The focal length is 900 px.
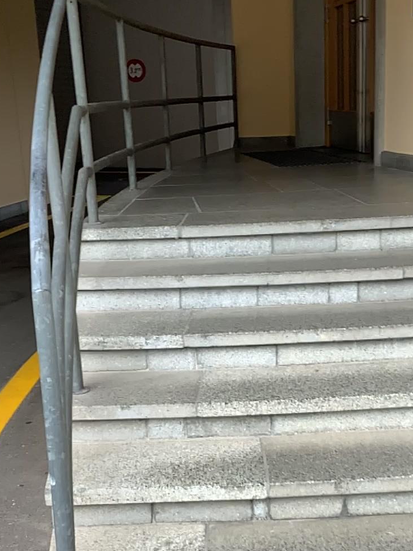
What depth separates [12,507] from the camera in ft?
10.7

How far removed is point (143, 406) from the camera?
2953 millimetres

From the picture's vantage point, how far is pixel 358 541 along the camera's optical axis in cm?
245

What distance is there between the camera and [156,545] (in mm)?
2493

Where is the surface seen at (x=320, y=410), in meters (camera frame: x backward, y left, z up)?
(-2.90, -0.37, -0.44)

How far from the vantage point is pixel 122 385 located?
9.97ft

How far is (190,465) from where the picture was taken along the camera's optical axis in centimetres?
272

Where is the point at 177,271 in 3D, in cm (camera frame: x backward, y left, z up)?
(-353, 11, 1)

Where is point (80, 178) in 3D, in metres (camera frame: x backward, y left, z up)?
(-3.55, 0.49, 0.37)

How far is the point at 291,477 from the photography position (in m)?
2.65

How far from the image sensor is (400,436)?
2786mm

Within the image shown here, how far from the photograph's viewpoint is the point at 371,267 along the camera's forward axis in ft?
11.6
